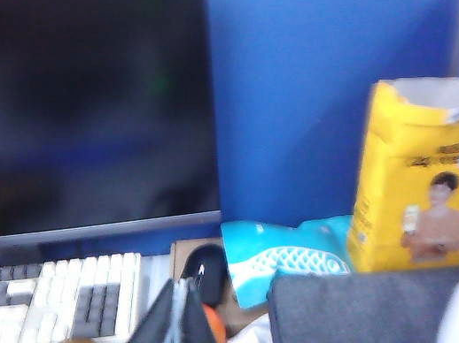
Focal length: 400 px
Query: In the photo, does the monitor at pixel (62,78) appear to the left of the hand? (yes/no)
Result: yes
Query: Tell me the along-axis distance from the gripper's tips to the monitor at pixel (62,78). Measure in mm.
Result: ~311 mm
